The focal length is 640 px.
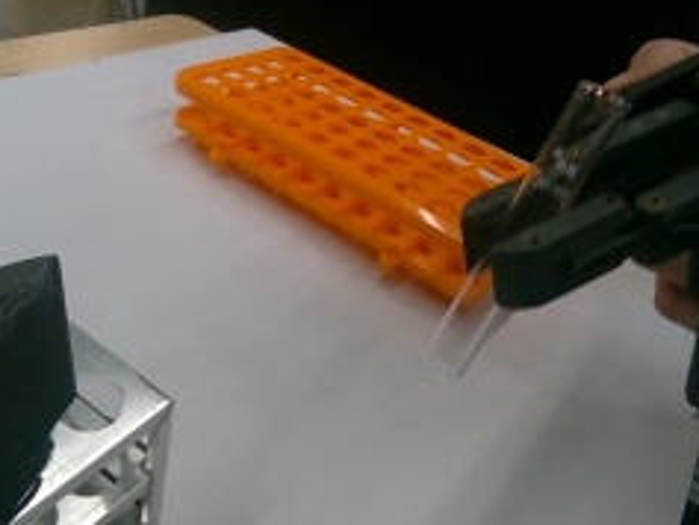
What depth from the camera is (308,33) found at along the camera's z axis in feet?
4.483

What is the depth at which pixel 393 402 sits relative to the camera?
0.988ft

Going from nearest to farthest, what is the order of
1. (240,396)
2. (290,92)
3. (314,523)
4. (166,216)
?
(314,523) → (240,396) → (166,216) → (290,92)

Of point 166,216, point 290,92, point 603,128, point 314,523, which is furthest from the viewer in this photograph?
point 290,92

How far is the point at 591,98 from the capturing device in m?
0.182

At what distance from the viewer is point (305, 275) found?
14.09 inches

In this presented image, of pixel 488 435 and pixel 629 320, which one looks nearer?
pixel 488 435

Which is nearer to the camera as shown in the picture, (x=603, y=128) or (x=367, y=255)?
(x=603, y=128)

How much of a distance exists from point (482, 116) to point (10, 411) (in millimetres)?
1156

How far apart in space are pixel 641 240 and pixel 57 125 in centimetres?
37.5

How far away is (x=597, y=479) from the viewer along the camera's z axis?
0.969 feet

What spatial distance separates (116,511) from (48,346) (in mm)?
122

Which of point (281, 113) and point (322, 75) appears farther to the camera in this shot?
point (322, 75)

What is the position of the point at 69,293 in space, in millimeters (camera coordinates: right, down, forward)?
(-136, 15, 302)

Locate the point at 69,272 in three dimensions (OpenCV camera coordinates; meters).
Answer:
(-0.141, 0.005, 0.313)

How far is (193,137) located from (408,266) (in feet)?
0.572

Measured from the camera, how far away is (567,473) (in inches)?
11.58

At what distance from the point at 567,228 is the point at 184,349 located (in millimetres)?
185

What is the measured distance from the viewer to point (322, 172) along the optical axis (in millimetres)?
373

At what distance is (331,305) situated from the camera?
1.129 feet

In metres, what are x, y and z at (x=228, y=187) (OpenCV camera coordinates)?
(-0.078, -0.048, 0.410)

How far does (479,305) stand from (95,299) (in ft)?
0.623

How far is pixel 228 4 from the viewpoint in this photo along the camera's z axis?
1.427m
